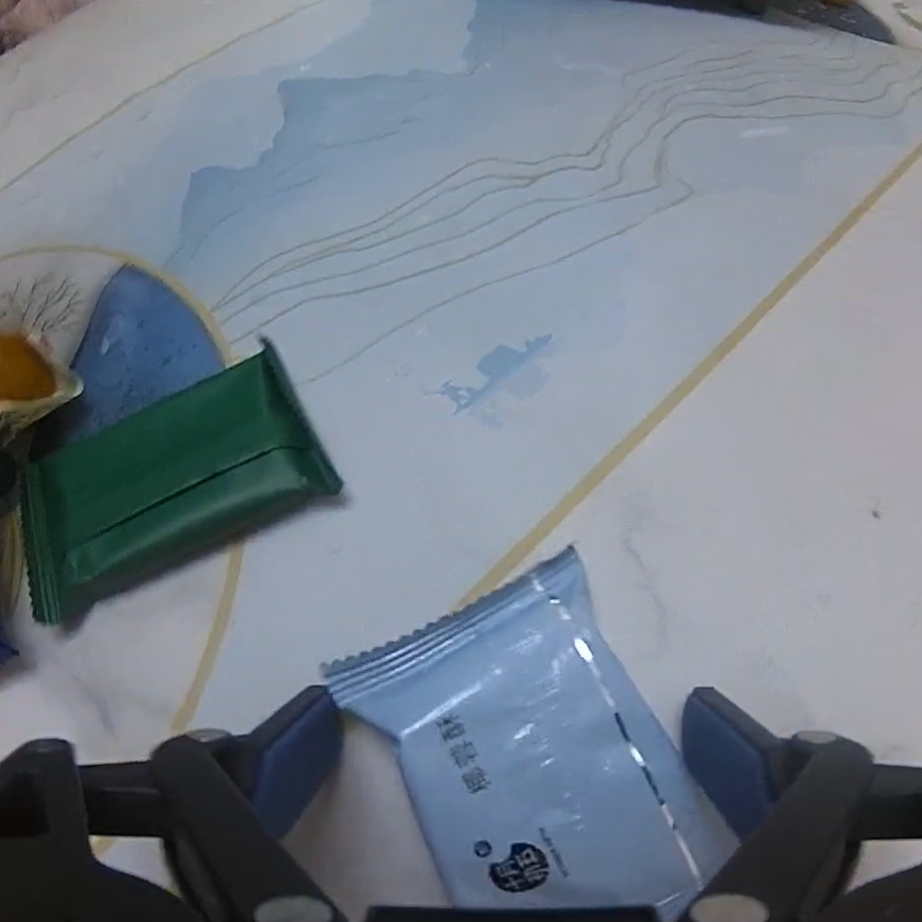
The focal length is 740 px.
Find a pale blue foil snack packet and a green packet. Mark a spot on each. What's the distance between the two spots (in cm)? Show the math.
Pale blue foil snack packet: at (549, 789), depth ≈ 13.8 cm
Green packet: at (212, 461), depth ≈ 18.0 cm
Offset across the image ≈ 10.9 cm
Depth offset = 18.0 − 13.8 = 4.2 cm
Distance = √(offset across the image² + depth offset²) = √(10.9² + 4.2²) = 11.7 cm
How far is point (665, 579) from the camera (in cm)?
17.9
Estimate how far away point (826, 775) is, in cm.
8.4
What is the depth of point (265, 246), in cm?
22.6
